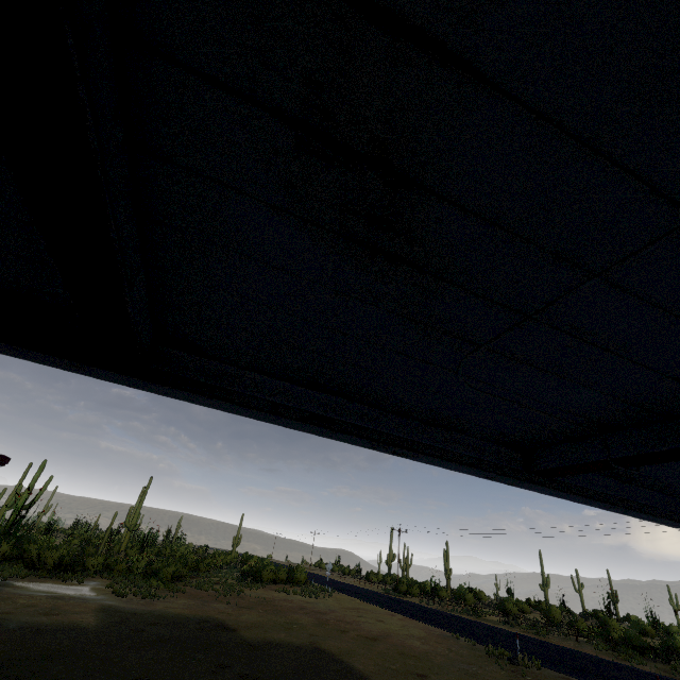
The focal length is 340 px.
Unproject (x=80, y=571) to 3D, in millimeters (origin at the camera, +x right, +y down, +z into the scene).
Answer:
(-19305, 17173, 25266)

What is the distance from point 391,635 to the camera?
60.6ft

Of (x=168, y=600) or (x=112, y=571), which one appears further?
(x=112, y=571)

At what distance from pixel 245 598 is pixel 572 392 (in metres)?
30.6

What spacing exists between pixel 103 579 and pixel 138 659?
21.0m

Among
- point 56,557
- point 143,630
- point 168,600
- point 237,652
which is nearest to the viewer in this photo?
point 237,652

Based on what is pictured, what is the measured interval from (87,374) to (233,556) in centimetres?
6785

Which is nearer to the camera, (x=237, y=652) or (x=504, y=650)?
(x=237, y=652)

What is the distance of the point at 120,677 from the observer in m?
8.62

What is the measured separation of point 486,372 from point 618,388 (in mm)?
800

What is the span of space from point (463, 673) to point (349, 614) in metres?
12.5

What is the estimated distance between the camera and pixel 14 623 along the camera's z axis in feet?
38.2

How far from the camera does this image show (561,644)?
24000 millimetres

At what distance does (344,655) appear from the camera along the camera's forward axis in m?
13.6

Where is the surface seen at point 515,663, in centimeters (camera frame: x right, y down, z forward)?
(804, 1479, 1554)

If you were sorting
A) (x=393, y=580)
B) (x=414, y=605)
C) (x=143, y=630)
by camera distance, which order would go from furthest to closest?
(x=393, y=580) > (x=414, y=605) > (x=143, y=630)

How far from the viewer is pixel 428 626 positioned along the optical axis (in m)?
22.8

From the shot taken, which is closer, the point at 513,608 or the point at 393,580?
the point at 513,608

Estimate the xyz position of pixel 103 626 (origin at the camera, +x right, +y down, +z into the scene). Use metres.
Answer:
(-8.84, 10.70, 12.71)

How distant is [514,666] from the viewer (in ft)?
50.2

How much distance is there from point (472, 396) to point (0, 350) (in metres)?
3.17

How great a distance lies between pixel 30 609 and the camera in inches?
539

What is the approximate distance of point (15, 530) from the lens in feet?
91.6
